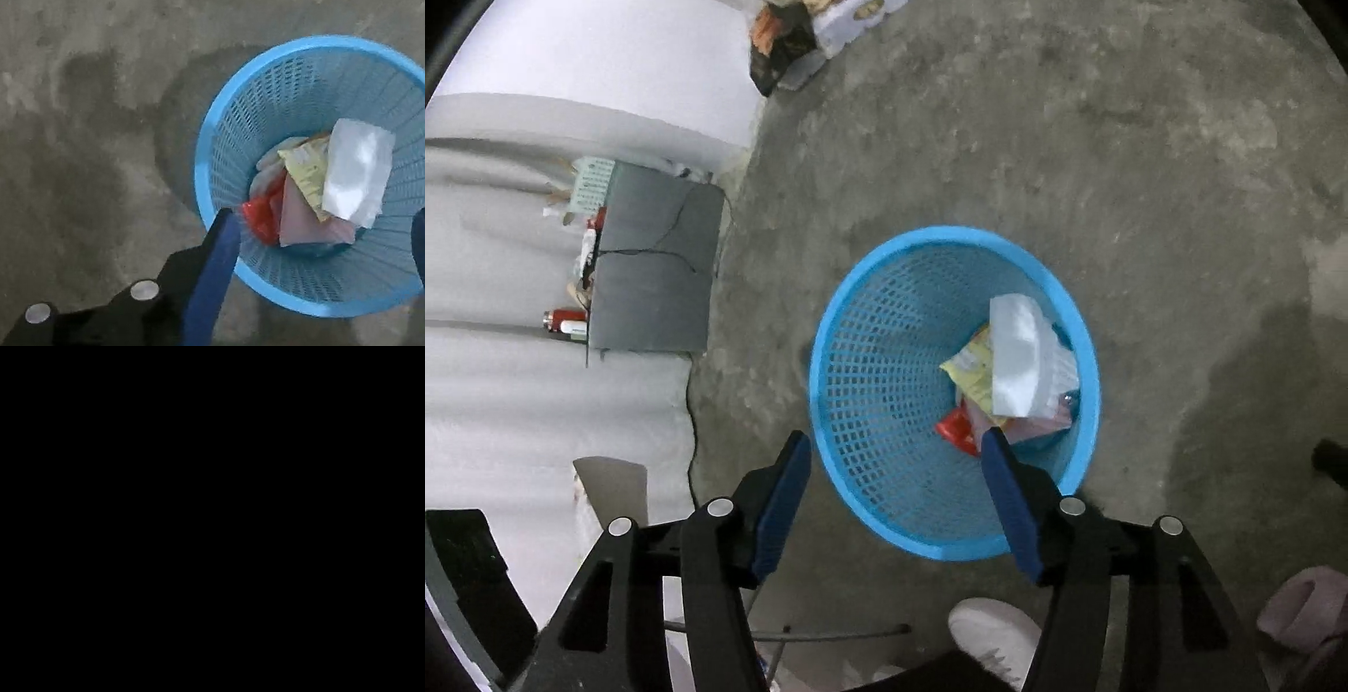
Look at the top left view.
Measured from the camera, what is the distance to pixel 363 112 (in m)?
0.426

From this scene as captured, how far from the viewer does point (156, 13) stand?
600 mm

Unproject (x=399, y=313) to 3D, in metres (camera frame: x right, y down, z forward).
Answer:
(0.267, 0.222, 0.500)

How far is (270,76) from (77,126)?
1.163 feet

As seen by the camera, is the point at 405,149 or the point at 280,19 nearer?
the point at 405,149

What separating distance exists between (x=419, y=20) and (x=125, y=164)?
546 millimetres

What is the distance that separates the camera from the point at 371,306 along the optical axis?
30.3 cm

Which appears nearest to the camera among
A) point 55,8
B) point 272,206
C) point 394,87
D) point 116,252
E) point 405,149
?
point 394,87

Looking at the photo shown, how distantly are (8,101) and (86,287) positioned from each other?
1.110 ft

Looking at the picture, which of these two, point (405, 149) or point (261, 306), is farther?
point (261, 306)

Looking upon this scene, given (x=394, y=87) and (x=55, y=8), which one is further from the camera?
(x=55, y=8)

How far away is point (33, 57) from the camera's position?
2.013ft

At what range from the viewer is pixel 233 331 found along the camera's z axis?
0.524 meters

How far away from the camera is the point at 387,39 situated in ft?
1.813

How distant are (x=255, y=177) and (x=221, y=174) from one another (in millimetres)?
134

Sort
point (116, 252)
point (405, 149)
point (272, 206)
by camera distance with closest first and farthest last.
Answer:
point (405, 149) → point (272, 206) → point (116, 252)

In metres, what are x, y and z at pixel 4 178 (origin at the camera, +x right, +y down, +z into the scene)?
(-0.361, 0.020, 0.583)

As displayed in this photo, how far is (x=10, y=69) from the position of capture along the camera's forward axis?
24.23 inches

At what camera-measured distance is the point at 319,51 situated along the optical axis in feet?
1.118

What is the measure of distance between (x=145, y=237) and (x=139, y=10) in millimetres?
367

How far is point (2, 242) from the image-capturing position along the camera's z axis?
567 mm

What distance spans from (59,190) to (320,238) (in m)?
0.397

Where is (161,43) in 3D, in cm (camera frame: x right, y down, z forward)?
(-9.0, -20.2, 59.0)
